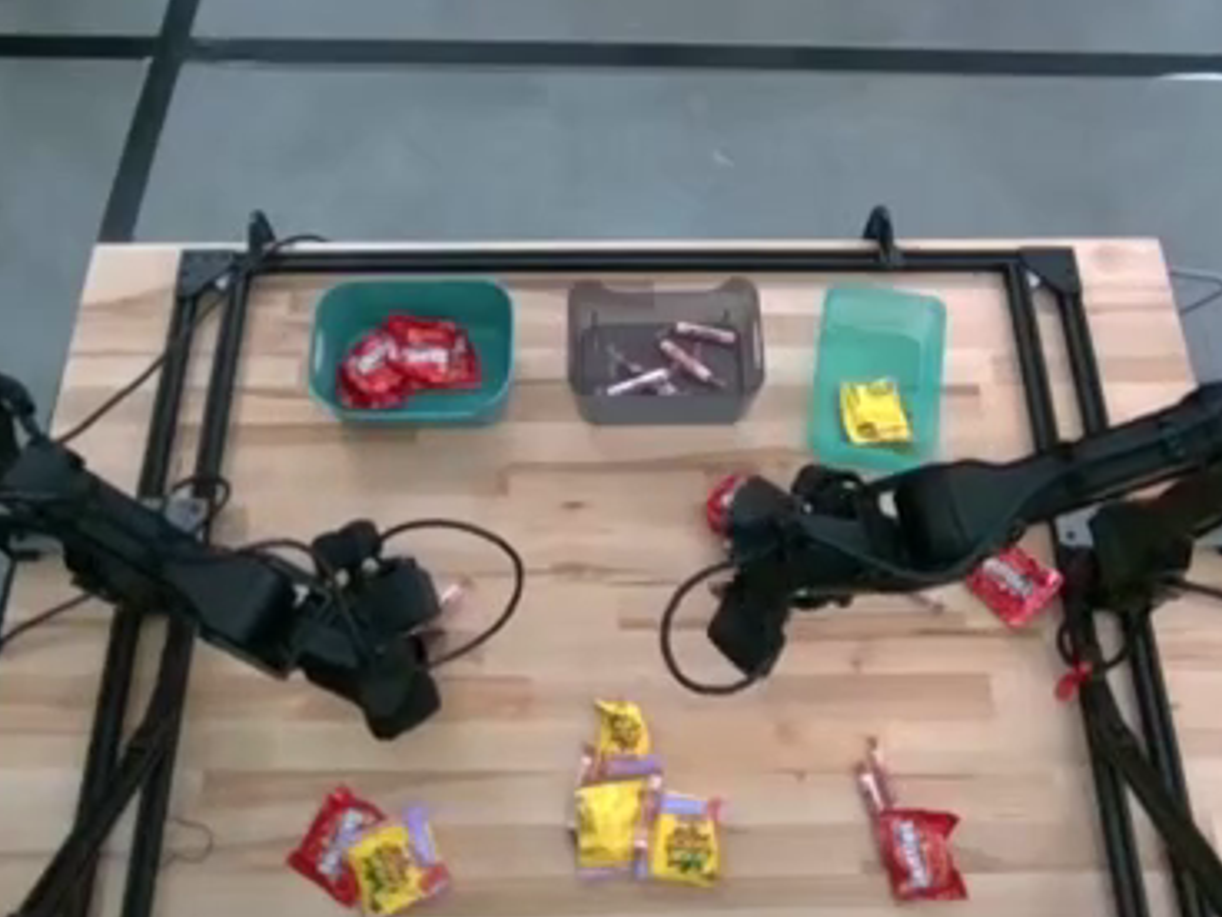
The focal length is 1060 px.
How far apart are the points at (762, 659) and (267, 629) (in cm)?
38.0
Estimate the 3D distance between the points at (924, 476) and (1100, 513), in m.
0.275
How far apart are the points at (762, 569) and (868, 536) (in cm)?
7.7
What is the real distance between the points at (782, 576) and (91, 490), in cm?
47.0
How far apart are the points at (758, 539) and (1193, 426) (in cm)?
28.6
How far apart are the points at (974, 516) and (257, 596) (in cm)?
52.4
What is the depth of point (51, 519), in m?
0.691
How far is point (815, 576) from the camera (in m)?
0.715
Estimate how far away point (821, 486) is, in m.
0.890
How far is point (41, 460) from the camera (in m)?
0.689
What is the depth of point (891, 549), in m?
0.726
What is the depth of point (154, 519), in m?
0.743
